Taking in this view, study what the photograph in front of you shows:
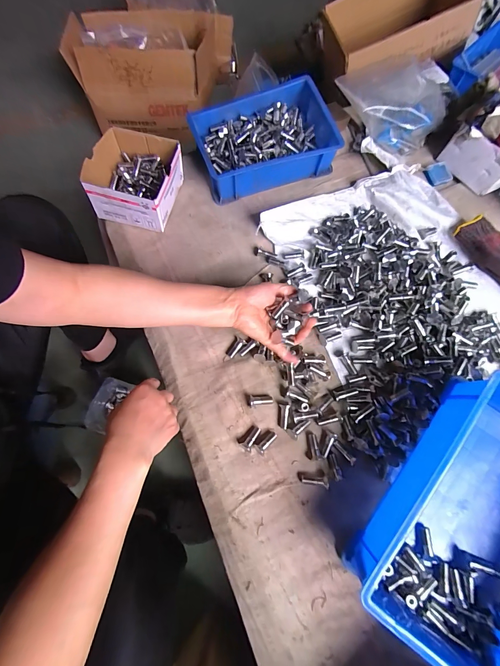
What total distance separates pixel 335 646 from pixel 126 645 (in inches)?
9.90

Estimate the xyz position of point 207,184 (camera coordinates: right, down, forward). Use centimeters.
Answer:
(-8.7, -30.2, 61.1)

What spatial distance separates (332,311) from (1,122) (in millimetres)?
1604

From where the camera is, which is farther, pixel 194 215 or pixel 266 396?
pixel 194 215

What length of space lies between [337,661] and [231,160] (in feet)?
2.483

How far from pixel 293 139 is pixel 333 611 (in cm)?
75.4

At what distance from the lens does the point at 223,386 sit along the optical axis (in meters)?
0.466

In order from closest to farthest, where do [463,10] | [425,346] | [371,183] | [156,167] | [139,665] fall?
[139,665]
[425,346]
[156,167]
[371,183]
[463,10]

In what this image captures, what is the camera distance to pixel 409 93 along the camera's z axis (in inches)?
23.98

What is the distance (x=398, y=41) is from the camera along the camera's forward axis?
29.74 inches

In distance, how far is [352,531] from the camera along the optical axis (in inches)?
16.44

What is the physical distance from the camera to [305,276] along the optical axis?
0.544 m

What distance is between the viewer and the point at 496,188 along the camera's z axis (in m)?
0.634

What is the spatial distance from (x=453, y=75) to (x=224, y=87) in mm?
880

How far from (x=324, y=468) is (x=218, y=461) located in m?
0.147

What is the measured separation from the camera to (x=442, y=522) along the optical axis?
0.417 meters

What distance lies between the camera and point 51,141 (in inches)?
46.17

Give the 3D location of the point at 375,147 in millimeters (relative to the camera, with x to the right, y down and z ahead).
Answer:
(264, -394, 657)

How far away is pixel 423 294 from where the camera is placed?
0.507m

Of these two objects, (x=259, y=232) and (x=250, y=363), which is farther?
(x=259, y=232)

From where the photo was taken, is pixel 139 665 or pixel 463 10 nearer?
pixel 139 665

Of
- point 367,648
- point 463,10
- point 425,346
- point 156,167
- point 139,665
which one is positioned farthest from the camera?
point 463,10

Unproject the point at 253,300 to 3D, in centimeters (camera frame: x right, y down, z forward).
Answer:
(0.3, -4.5, 41.8)
